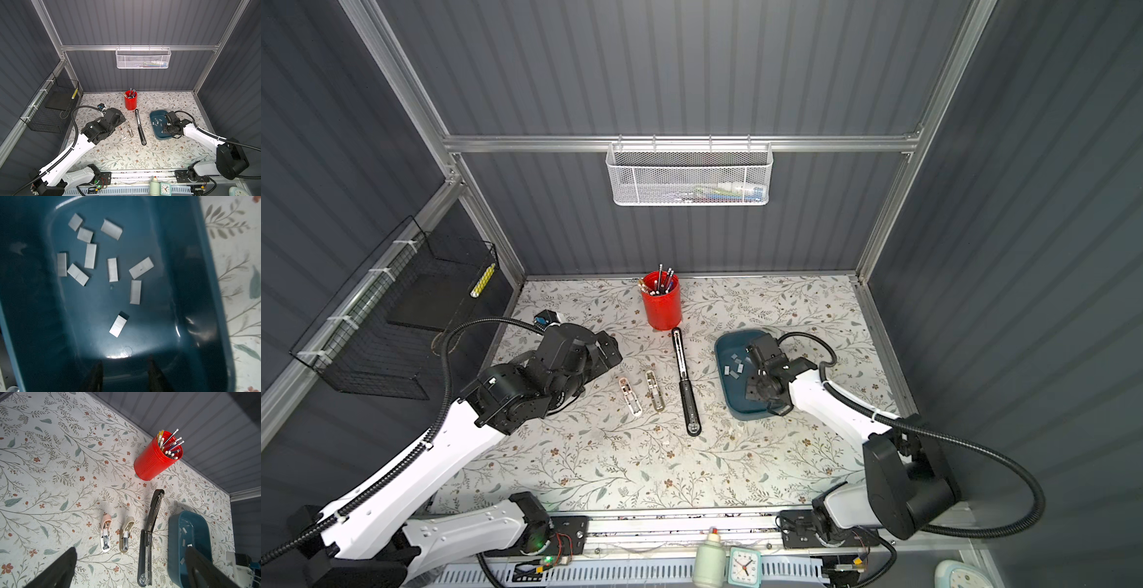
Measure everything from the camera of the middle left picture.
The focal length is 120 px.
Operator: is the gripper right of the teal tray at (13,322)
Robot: Yes
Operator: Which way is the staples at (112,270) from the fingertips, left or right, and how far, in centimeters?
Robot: 1.4 cm to the left
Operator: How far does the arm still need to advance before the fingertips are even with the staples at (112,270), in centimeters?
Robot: 8.3 cm
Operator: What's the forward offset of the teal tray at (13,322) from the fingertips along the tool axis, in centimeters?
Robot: 2.5 cm
